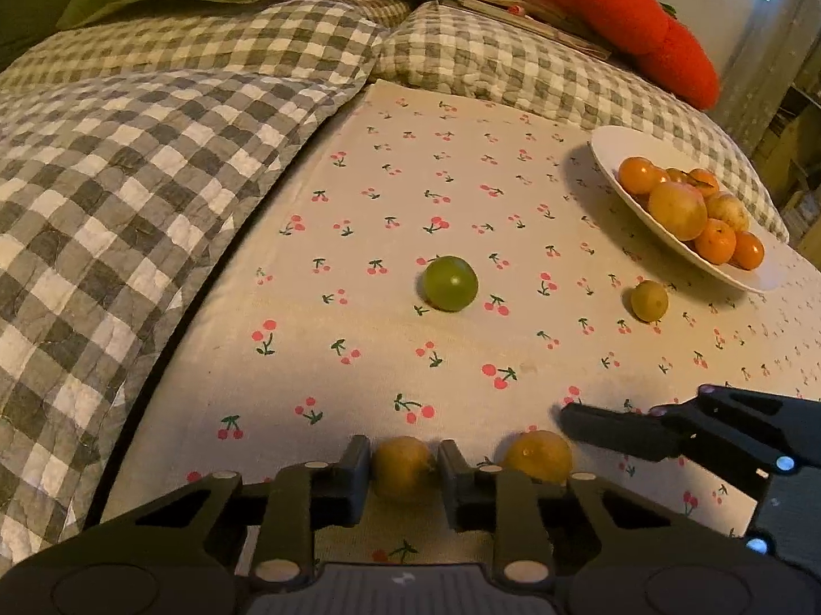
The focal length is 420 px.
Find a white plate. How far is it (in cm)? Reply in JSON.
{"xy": [613, 151], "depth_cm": 30.6}
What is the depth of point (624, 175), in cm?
27.3
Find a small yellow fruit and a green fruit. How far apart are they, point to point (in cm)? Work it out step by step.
Small yellow fruit: at (648, 300), depth: about 22.8 cm
Green fruit: at (450, 283), depth: about 20.2 cm
Gap in the image plane: about 12.8 cm
Depth gap = 22.8 - 20.2 = 2.6 cm
Straight-line distance = sqrt(gap in the image plane^2 + depth gap^2) = sqrt(12.8^2 + 2.6^2) = 13.1 cm
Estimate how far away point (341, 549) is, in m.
0.144
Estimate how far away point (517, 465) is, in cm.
16.1
